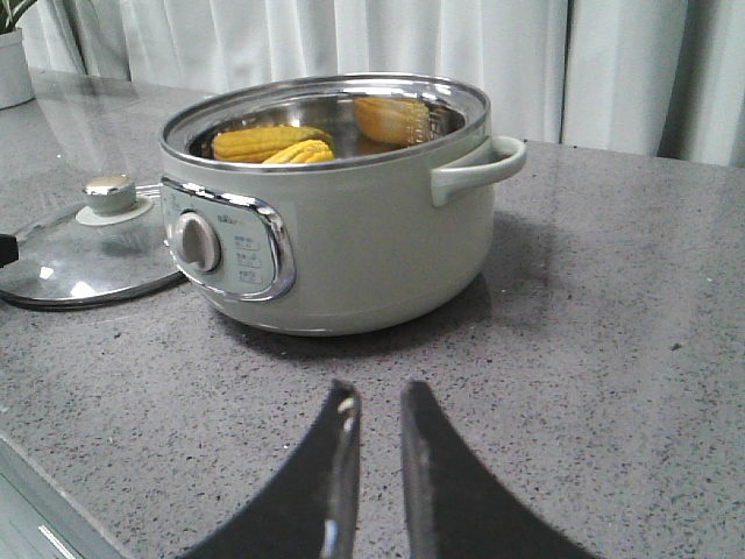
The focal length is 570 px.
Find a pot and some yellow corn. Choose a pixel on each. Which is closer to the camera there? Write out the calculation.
Pot: pixel (353, 243), depth ≈ 34.4 cm
Yellow corn: pixel (311, 150), depth ≈ 47.7 cm
Depths: 34.4 < 47.7
Closer: pot
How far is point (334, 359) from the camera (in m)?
0.38
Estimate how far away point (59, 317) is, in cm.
45.6
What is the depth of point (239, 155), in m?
0.47
